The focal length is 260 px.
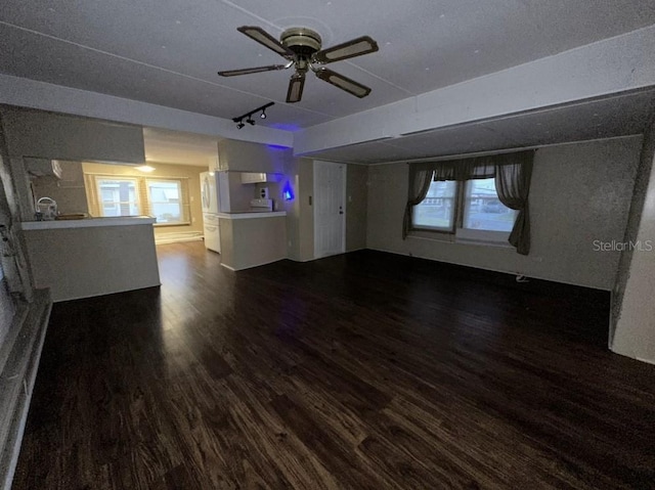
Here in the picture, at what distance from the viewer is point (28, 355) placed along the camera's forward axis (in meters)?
1.98

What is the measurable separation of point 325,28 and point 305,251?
4035 millimetres

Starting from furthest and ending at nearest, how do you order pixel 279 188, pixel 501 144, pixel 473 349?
1. pixel 279 188
2. pixel 501 144
3. pixel 473 349

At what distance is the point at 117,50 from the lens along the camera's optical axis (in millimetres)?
2217

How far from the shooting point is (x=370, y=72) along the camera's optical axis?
2559mm

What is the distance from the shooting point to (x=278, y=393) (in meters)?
1.88

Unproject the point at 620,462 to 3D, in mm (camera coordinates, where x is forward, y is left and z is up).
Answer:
(1379, -1552, -1153)

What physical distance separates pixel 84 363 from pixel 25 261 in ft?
6.02

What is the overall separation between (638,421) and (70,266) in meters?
5.71

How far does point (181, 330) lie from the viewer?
2.73 m

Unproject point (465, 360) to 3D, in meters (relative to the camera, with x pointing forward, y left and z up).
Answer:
(2.25, -1.19, -1.00)

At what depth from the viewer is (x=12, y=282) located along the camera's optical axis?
8.77ft

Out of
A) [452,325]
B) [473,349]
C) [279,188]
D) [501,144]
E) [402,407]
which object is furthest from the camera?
[279,188]

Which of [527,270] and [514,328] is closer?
[514,328]

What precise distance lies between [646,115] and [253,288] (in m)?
4.89

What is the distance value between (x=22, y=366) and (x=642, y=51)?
16.3 feet

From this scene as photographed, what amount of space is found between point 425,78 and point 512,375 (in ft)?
9.43

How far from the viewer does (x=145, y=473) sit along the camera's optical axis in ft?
4.33

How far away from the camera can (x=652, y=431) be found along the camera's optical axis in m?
1.57

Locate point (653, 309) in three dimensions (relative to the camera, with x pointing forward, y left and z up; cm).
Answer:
(212, -265, -52)

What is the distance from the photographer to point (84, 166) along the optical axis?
6328 millimetres

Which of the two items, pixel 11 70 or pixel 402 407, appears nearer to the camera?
pixel 402 407

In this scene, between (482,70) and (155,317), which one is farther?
(155,317)
